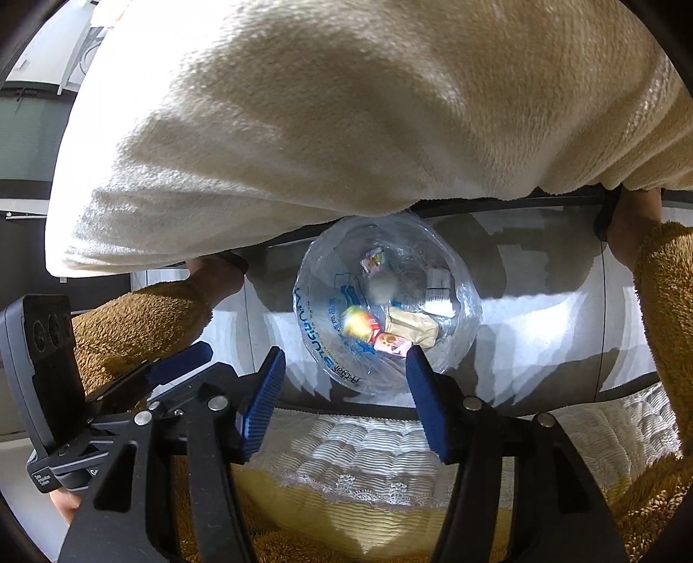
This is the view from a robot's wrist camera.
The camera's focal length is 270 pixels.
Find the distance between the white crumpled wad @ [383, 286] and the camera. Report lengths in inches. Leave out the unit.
18.1
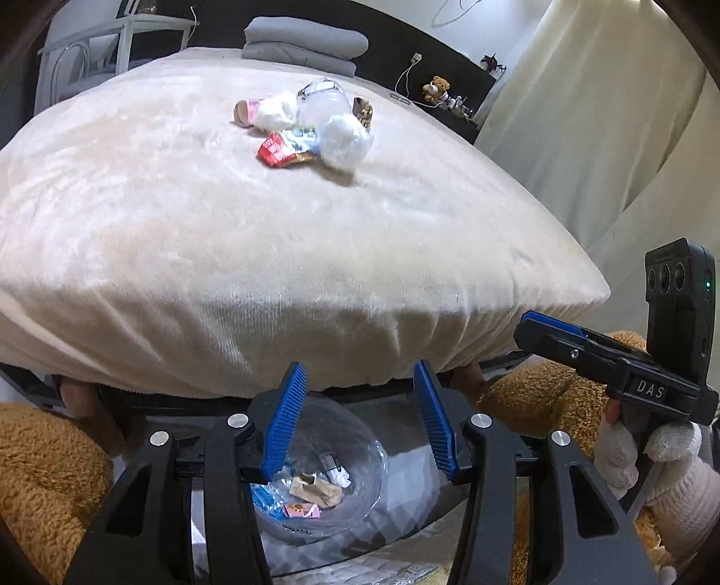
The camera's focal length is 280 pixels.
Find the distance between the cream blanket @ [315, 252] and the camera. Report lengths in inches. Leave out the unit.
7.6
